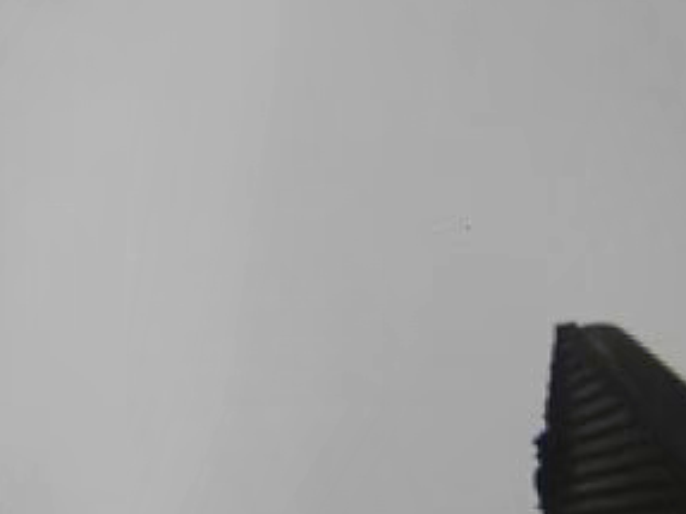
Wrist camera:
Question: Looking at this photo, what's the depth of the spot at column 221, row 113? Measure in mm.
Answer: The spot at column 221, row 113 sits about 444 millimetres away.

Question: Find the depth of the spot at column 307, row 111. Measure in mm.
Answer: About 450 millimetres.

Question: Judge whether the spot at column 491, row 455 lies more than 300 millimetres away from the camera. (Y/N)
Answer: Y

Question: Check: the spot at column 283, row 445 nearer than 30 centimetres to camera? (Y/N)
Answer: N

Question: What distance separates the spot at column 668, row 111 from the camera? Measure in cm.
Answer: 47 centimetres or so.

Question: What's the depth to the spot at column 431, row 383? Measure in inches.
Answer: I'd say 16 inches.

